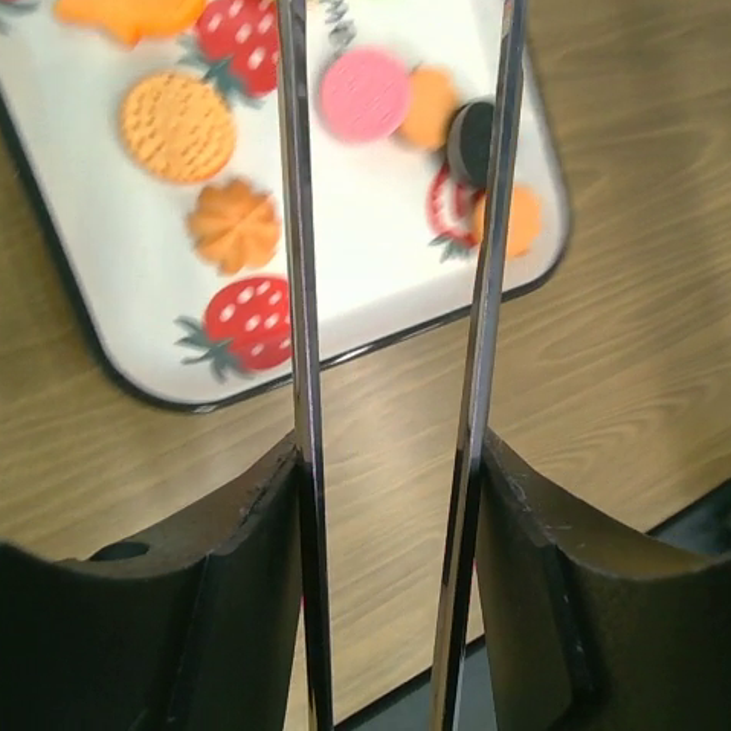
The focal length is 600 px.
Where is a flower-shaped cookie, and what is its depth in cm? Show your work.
Pixel: (234, 223)
Edges: (221, 186), (249, 267)
Size in the image = √((249 - 221)² + (267 - 186)²) = 86 px
True size ≈ 3.9 cm
Depth = focal length · true size / size in the image = 600 · 3.9 / 86 = 27.2 cm
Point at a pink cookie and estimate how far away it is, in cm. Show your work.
Pixel: (363, 98)
Edges: (364, 48), (364, 141)
Size in the image = 141 - 48 = 93 px
True size ≈ 4.4 cm
Depth = focal length · true size / size in the image = 600 · 4.4 / 93 = 28.4 cm
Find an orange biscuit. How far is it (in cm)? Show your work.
Pixel: (176, 121)
Edges: (150, 169), (207, 84)
Size in the image = √((207 - 150)² + (169 - 84)²) = 102 px
True size ≈ 4.7 cm
Depth = focal length · true size / size in the image = 600 · 4.7 / 102 = 27.6 cm
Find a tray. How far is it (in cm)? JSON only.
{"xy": [397, 258], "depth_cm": 32.0}
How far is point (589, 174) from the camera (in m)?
0.379
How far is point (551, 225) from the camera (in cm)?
34.8
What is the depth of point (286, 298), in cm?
29.5
